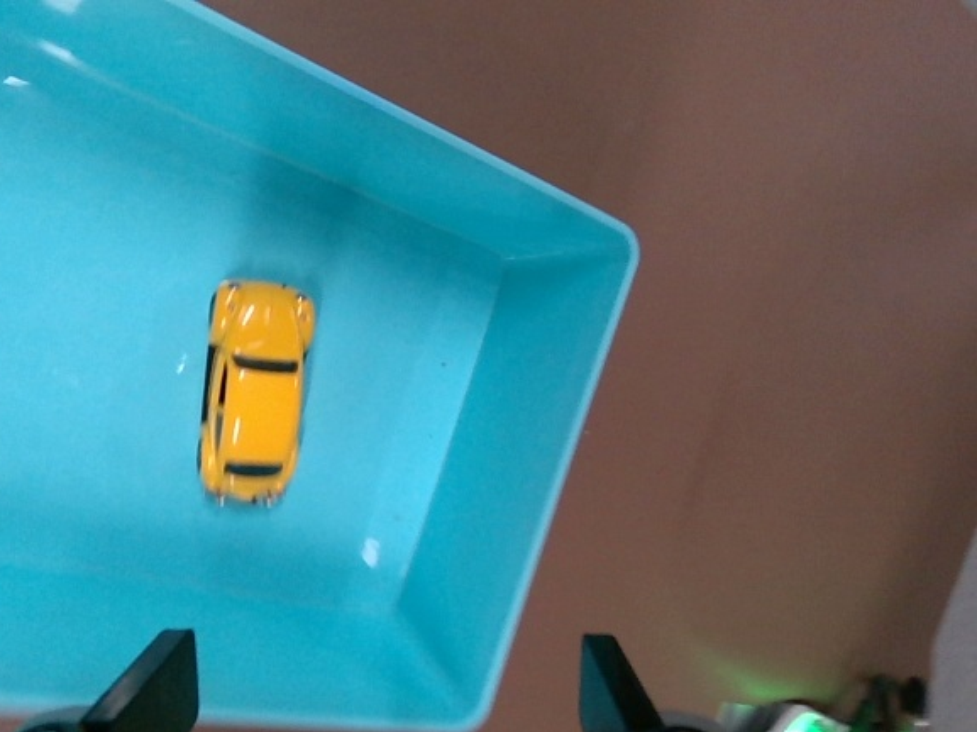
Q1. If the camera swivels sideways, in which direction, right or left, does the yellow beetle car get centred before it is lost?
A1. Left.

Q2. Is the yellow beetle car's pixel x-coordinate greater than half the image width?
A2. No.

